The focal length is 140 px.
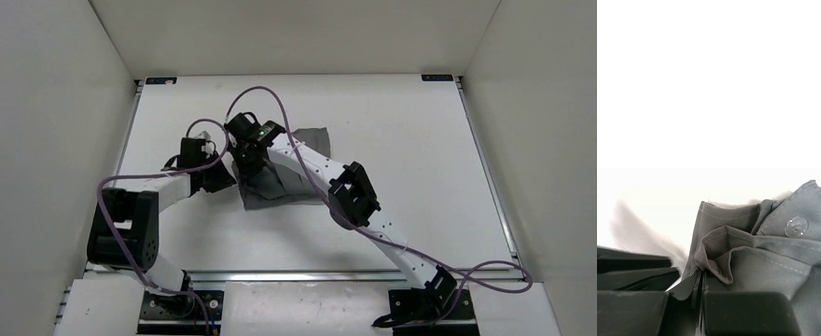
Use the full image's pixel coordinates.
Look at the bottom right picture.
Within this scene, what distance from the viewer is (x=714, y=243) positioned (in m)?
0.129

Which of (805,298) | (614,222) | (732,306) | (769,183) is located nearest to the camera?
(732,306)

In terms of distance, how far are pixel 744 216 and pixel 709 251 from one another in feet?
0.148

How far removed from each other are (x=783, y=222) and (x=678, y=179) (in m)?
0.096

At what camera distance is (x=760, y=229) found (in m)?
0.117

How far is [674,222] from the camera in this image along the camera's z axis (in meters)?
0.137

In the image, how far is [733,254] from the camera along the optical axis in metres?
0.127

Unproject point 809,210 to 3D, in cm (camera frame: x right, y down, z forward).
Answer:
(7.7, -3.3, 10.3)

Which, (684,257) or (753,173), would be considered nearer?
(753,173)

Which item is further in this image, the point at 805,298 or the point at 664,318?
the point at 805,298

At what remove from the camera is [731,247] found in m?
0.130

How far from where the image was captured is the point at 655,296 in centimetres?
3.5

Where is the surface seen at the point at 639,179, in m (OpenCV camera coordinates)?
(-0.066, -0.070, 0.128)

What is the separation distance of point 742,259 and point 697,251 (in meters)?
0.047

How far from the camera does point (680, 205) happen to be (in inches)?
5.07

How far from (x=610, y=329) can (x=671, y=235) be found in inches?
4.84

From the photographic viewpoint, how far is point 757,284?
127 millimetres

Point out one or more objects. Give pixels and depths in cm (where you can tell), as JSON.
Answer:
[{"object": "clear button", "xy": [796, 225]}, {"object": "clothing", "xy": [765, 259], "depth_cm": 12.1}]
